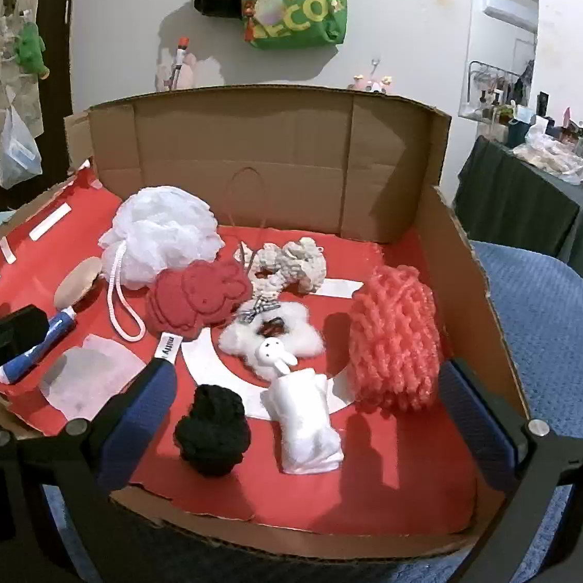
Operator: Does the red plush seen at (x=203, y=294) have a width smaller than 8.2 cm? True or false?
Robot: True
Operator: Is the white cloth seen at (x=312, y=448) sitting left or right of the red plush in the photo?
Robot: Right
Operator: To be placed on the black fluffy ball, does the red plush have to go down or up in the frame?
Robot: Down
Operator: Getting the black fluffy ball to the white cloth seen at (x=312, y=448) means moving it which way on screen, right or left?
Robot: Right
Operator: Which way, closer to the camera or farther from it, must the red plush be carried to arrive at the black fluffy ball?
Robot: Closer
